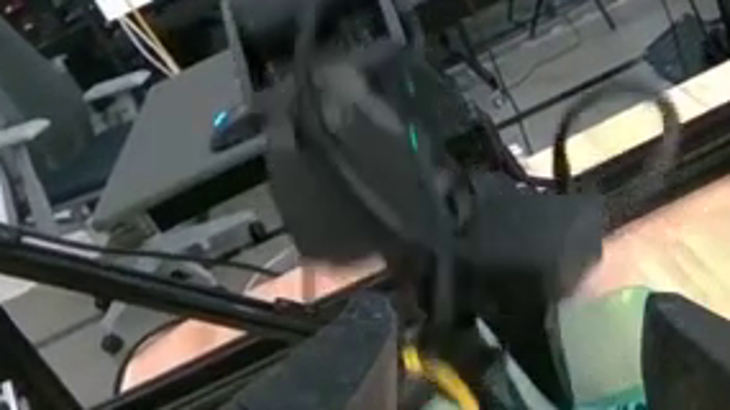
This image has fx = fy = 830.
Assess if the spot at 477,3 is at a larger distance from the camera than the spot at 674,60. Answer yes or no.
no
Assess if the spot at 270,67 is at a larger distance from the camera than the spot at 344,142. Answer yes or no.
yes
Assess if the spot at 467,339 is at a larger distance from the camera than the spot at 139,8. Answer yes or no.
no
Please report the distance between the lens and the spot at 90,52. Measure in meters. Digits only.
3.447
